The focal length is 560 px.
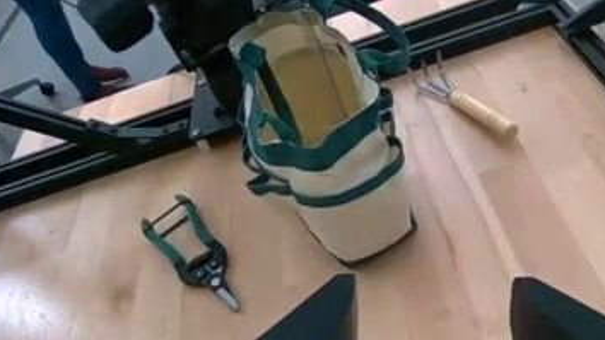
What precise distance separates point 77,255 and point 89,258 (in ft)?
0.067

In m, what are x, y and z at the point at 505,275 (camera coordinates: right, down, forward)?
(0.152, 0.079, 0.394)

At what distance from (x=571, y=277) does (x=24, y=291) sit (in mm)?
521

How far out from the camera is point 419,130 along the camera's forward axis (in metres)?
0.550

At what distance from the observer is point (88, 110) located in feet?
2.742

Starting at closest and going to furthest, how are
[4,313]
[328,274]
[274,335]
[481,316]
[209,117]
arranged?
1. [274,335]
2. [481,316]
3. [328,274]
4. [4,313]
5. [209,117]

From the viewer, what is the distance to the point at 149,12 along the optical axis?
1.433 ft

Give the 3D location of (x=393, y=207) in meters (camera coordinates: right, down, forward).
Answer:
(0.071, 0.029, 0.419)

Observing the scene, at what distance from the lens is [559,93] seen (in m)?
0.516

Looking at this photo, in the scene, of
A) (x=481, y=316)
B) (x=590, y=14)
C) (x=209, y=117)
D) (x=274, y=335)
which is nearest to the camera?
(x=274, y=335)

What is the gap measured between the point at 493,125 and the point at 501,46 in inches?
5.95

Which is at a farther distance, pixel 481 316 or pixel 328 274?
pixel 328 274

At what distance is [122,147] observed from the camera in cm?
68.0

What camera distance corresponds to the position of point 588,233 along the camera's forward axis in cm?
39.2

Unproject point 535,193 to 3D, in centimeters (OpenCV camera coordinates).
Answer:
(19.5, 1.9, 43.8)

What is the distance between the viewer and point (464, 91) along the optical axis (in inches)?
22.46

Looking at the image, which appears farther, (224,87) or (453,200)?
(224,87)

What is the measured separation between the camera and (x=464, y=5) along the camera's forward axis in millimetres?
659

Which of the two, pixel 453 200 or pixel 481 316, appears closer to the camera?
pixel 481 316

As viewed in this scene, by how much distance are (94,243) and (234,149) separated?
17.5 cm

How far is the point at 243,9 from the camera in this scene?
0.482 metres

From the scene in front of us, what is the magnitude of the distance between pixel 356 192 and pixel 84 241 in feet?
1.160

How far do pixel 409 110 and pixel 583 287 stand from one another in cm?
27.7
